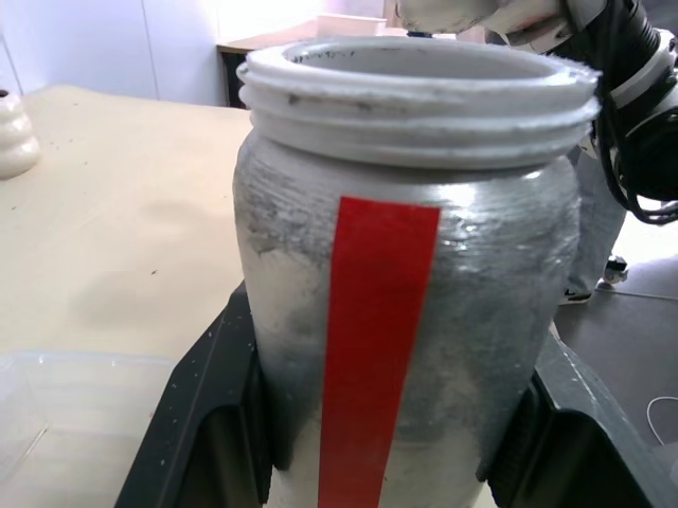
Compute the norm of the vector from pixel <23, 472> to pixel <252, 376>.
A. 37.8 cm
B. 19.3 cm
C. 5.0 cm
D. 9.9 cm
B. 19.3 cm
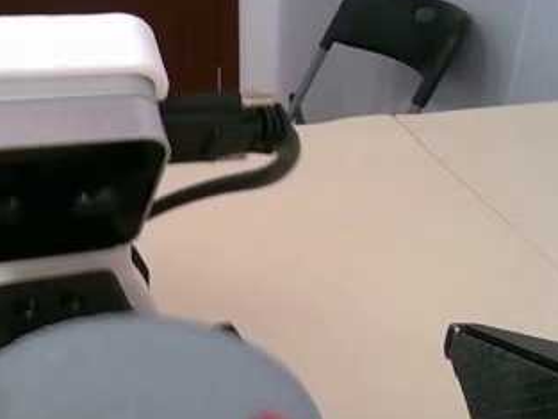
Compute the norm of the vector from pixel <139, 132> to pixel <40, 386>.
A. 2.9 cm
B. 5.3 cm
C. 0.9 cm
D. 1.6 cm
B. 5.3 cm
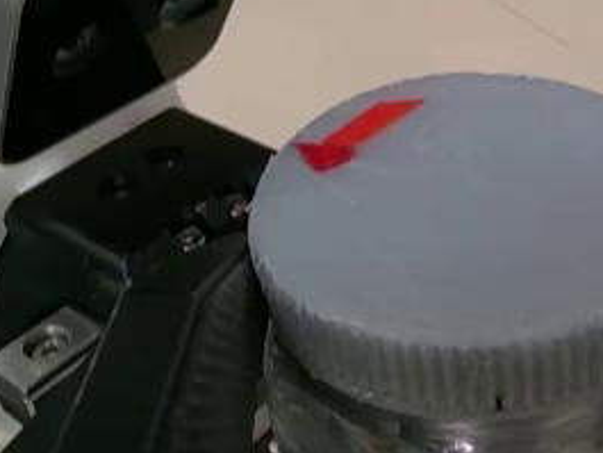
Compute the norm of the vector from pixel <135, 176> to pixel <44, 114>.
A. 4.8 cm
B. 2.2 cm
B. 2.2 cm
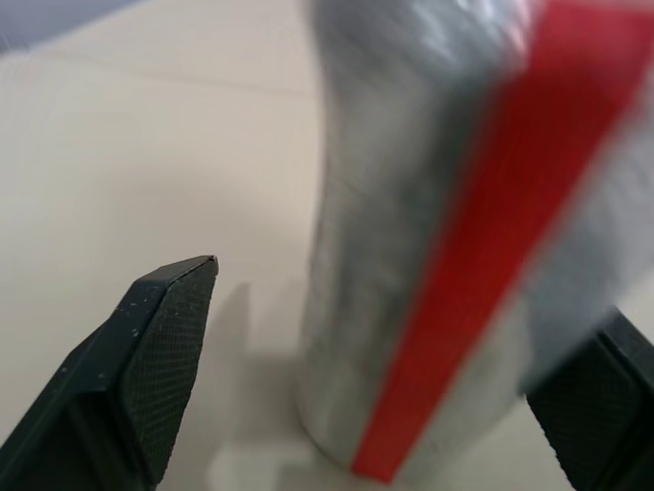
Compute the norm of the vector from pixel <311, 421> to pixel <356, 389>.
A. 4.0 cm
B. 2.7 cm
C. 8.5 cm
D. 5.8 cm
B. 2.7 cm
